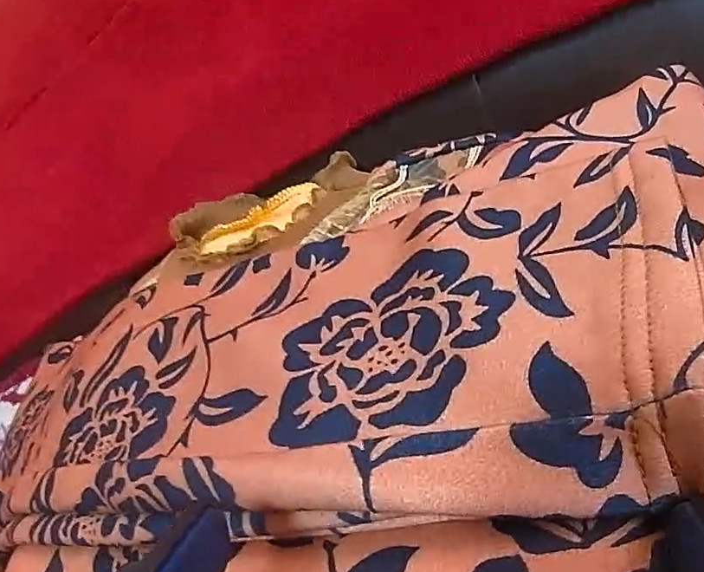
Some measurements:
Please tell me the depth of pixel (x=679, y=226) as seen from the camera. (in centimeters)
11.8 cm
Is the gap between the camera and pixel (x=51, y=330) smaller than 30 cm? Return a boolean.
False
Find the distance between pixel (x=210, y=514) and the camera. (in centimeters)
10.7 cm
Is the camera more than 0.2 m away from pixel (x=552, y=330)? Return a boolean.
False
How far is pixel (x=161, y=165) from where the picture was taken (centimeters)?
41.1 cm
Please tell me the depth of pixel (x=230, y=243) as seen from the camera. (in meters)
0.280 m
